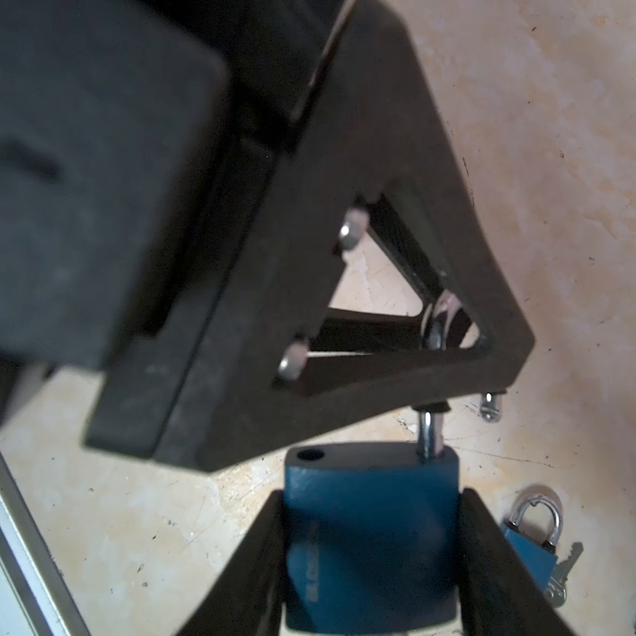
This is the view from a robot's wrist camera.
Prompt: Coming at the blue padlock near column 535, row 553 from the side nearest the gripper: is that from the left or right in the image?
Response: left

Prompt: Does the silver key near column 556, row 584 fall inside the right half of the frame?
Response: yes

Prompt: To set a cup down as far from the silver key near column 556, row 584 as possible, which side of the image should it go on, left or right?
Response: left

